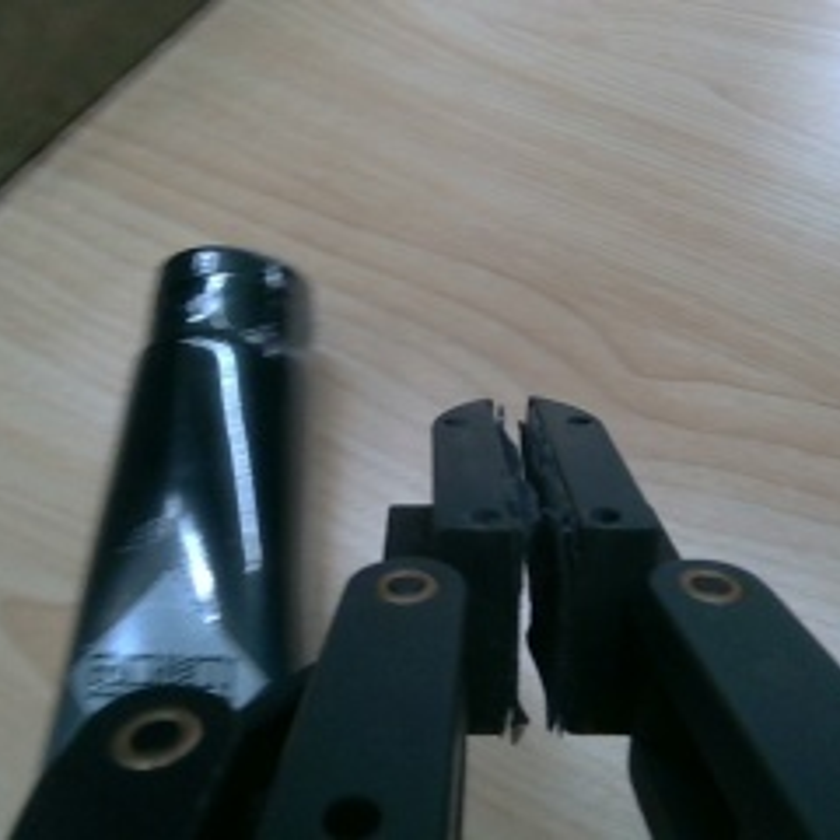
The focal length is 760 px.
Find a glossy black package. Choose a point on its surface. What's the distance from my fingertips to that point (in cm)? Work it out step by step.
Where the fingertips would meet: pixel (506, 463), depth ~ 11.2 cm
Glossy black package: pixel (187, 600), depth ~ 14.4 cm
Ahead = object depth - fingertip depth = 14.4 - 11.2 = 3.2 cm
Right of the fingertips ~ -5.8 cm
Down from the fingertips ~ 2.8 cm
Total distance = sqrt(ahead**2 + right**2 + down**2) = sqrt(3.2**2 + (-5.8)**2 + 2.8**2) = 7.2 cm
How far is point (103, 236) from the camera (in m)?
0.226
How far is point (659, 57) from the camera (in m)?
0.246
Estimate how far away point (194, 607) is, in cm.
14.3
